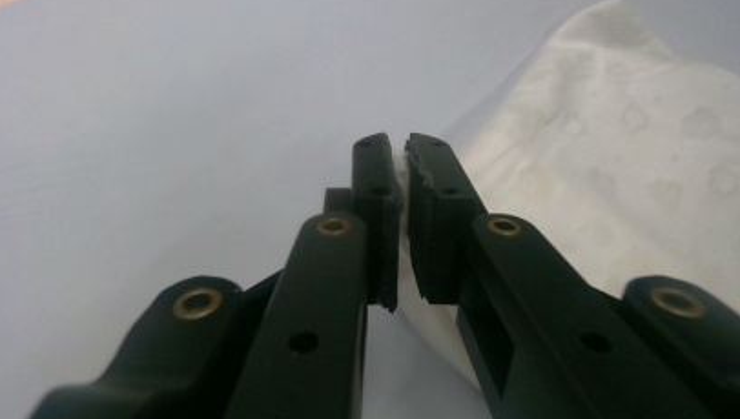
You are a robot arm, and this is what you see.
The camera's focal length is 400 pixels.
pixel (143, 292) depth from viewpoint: 140 mm
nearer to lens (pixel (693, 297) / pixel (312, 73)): pixel (693, 297)
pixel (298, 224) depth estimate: 154 mm
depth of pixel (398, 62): 192 mm
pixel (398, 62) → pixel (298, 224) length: 96 mm
